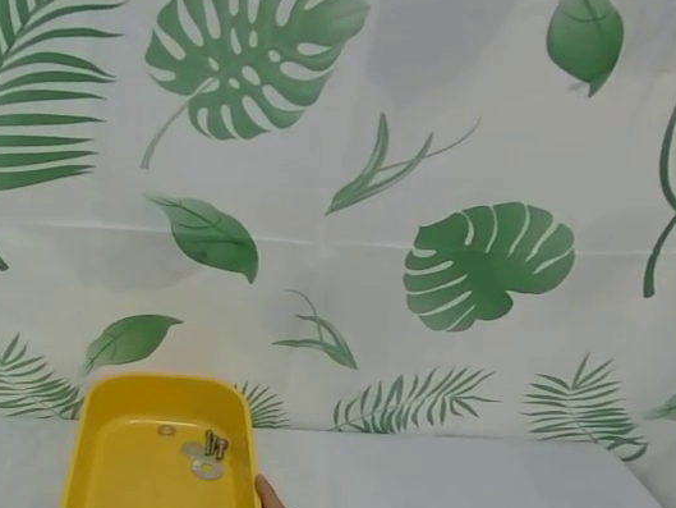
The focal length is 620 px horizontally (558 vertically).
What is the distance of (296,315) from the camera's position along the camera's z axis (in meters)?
0.598

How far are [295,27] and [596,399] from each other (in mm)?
535

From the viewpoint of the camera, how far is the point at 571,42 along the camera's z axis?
0.511 metres

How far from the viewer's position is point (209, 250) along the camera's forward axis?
1.784 feet

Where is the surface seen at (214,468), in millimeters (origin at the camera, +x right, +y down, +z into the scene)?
(-118, 238, 596)

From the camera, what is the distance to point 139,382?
0.571 m

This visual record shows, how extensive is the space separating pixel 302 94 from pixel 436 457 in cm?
44.0

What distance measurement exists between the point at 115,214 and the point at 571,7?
0.358 metres

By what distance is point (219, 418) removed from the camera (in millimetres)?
606

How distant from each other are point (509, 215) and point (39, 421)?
1.649ft

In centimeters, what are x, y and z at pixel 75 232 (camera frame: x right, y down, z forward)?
(-22.4, -2.5, 51.0)

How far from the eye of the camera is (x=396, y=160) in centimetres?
52.9

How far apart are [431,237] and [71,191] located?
12.13 inches

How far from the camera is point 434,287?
60.7 cm

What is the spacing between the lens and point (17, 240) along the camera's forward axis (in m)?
0.498

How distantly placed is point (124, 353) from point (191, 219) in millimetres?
181

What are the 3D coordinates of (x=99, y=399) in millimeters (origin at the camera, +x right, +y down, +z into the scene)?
(-222, 153, 548)

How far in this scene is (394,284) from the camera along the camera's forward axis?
59.7cm
